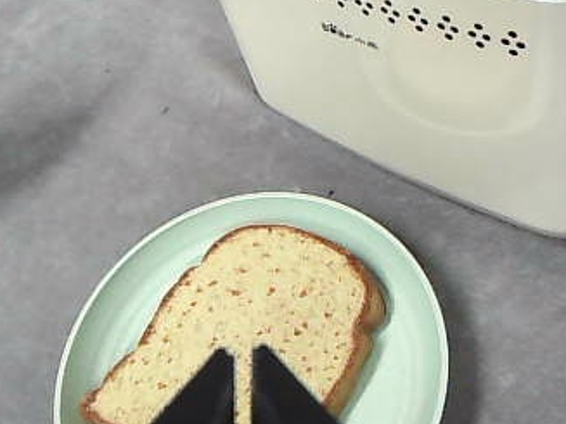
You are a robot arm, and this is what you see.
What's the depth to the bread near (267, 315)?
A) 0.839 metres
B) 0.403 metres
Answer:
B
Find the real distance, not the image one, between the bread near (267, 315) and the spot at (520, 372).
A) 0.069 metres
B) 0.039 metres
C) 0.022 metres
D) 0.123 metres
Answer:
D
Give an estimate of the distance between the plate near (409, 369) and the spot at (64, 191).
A) 0.265 metres
B) 0.161 metres
Answer:
A
Is the plate near (409, 369) nearer the camera than the spot at (258, 144), or is it the reverse?
A) the spot at (258, 144)
B) the plate near (409, 369)
Answer:
B
Find the depth of the spot at (99, 23).
A) 0.906 metres
B) 0.421 metres
C) 0.287 metres
D) 0.617 metres
Answer:
D
